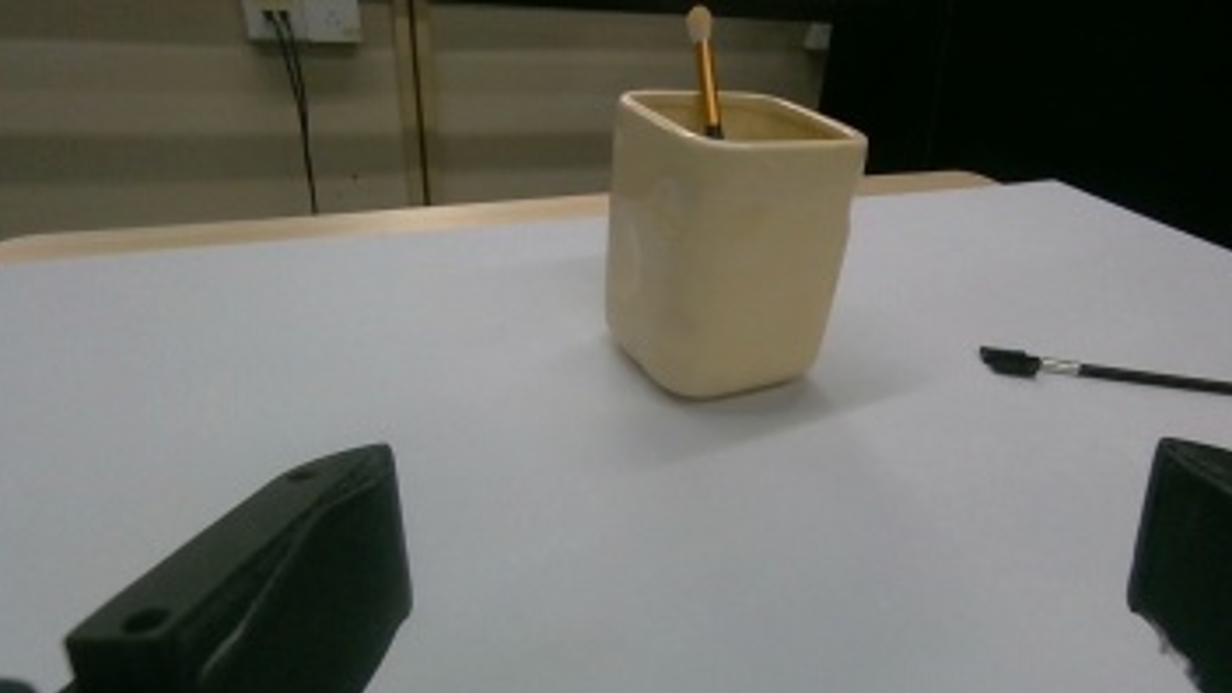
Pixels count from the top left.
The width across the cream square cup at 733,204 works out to 9.6 centimeters.
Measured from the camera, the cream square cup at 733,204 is 27.0 centimeters away.
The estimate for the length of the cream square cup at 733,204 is 13.5 centimeters.
